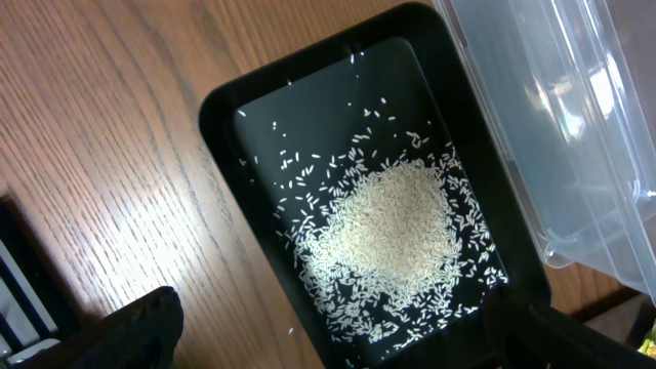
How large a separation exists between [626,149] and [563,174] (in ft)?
0.233

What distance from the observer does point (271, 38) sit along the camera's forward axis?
25.3 centimetres

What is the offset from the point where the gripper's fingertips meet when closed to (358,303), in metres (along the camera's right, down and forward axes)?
(0.024, 0.066, 0.183)

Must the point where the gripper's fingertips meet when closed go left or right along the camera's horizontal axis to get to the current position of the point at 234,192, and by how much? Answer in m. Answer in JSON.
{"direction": "left", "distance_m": 0.070}

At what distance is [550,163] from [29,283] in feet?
1.373

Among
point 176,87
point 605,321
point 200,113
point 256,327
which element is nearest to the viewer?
point 200,113

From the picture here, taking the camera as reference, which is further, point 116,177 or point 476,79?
point 476,79

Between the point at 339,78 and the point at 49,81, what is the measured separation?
0.211 metres

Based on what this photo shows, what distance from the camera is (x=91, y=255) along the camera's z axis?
252 millimetres

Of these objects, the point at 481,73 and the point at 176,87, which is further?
the point at 481,73

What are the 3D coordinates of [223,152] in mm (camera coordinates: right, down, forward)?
(-80, -25, 250)

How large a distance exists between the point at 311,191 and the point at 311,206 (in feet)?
0.040

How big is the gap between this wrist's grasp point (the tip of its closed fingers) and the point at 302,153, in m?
0.177

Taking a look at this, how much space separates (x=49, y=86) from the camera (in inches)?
9.35

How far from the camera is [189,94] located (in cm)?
25.0

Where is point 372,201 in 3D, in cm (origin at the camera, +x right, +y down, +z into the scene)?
(3.4, 1.3, 27.2)

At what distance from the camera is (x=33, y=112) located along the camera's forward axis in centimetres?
23.8

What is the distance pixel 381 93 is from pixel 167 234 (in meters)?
0.201

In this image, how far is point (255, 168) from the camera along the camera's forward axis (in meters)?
0.258

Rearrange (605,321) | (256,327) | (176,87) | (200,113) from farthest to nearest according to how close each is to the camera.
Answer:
(605,321)
(256,327)
(176,87)
(200,113)

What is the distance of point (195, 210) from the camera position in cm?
25.8

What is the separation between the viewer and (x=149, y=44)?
0.243m

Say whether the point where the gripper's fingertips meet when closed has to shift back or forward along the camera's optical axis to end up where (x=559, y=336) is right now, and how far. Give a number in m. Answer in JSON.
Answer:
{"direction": "back", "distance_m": 0.034}

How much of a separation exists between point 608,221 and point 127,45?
0.370m

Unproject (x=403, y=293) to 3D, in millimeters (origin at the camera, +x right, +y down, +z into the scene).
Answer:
(62, 92, 283)

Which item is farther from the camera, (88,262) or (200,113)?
(88,262)

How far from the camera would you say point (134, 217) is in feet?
0.831
